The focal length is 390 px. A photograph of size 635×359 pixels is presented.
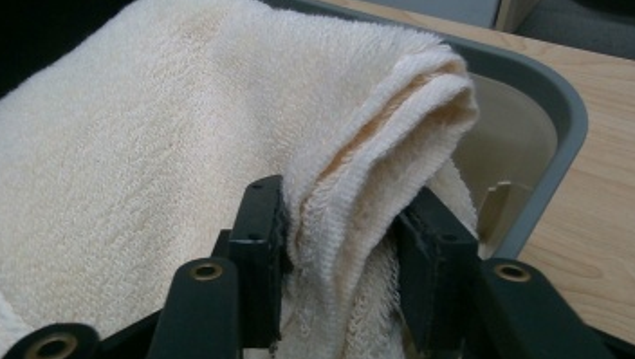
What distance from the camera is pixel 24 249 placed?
3.81 inches

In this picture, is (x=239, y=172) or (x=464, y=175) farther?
(x=464, y=175)

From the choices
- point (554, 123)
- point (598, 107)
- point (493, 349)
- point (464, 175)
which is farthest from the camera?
point (598, 107)

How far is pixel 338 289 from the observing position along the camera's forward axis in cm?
7.5

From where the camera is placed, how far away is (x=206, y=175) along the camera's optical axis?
0.100 meters

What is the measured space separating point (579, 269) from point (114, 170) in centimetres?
19.8

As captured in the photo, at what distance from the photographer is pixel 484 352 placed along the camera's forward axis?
65 millimetres

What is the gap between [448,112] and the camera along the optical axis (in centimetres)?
8.3

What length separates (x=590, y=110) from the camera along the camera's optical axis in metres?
0.254

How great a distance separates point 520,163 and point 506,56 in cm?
4.1

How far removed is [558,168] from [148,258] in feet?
0.371

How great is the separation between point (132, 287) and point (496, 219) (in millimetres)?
149

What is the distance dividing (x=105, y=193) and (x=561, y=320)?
101mm

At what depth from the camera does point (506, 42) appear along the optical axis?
31.5 centimetres

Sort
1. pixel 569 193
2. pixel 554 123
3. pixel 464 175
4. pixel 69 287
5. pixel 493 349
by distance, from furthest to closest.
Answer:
1. pixel 569 193
2. pixel 464 175
3. pixel 554 123
4. pixel 69 287
5. pixel 493 349

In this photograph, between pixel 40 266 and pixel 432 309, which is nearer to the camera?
pixel 432 309

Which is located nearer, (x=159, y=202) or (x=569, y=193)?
(x=159, y=202)

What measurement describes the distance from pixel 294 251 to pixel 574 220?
0.595 feet

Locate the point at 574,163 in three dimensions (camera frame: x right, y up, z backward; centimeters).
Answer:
(14.4, 0.9, -22.6)

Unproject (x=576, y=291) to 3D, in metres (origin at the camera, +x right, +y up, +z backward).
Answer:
(0.114, -0.050, -0.177)

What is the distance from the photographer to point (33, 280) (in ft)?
0.307

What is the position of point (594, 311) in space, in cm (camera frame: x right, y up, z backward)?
(11.8, -5.6, -17.1)

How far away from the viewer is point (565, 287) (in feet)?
0.586
